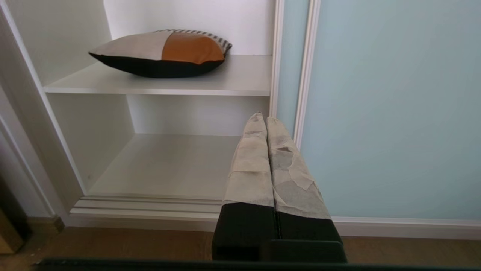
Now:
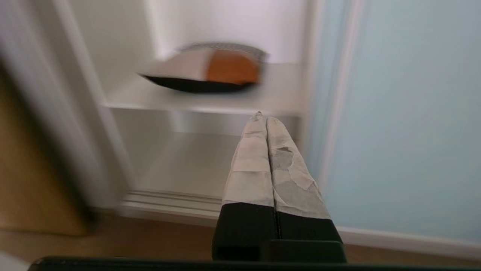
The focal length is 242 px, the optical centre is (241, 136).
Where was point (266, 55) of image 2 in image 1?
[231, 45]
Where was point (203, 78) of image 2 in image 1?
[161, 57]
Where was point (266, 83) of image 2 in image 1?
[230, 69]
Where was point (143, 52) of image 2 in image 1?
[94, 39]
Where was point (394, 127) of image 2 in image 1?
[362, 100]
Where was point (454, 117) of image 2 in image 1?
[417, 88]
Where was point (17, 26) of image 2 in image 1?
out of view
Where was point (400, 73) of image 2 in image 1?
[365, 40]
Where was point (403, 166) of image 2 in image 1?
[373, 144]
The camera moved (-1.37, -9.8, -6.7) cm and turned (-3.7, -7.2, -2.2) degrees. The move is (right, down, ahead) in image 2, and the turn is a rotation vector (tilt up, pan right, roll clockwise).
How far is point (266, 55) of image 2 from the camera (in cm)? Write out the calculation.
Same point in image 1: (231, 45)
Lens distortion: small
With the camera's turn undone = (231, 45) rotated by (3.7, 7.2, 2.2) degrees = (266, 27)
Parallax in y = 27 - 55 = -28 px
Pixels from centre = 27 - 136 = -109 px
Depth = (focal length * move down - pixels from centre * move ahead) / parallax = (242 * (-9.8) - (-109) * (-6.7)) / (-28) = (-2371.6 - 730.3) / (-28) = -3101.9 / (-28) = 110.8 cm
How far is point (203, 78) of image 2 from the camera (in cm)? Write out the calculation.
Same point in image 1: (161, 57)
Lens distortion: small
With the camera's turn undone = (161, 57) rotated by (3.7, 7.2, 2.2) degrees = (195, 40)
Parallax in y = 40 - 78 = -38 px
Pixels from centre = 40 - 136 = -96 px
Depth = (focal length * move down - pixels from centre * move ahead) / parallax = (242 * (-9.8) - (-96) * (-6.7)) / (-38) = (-2371.6 - 643.2) / (-38) = -3014.8 / (-38) = 79.3 cm
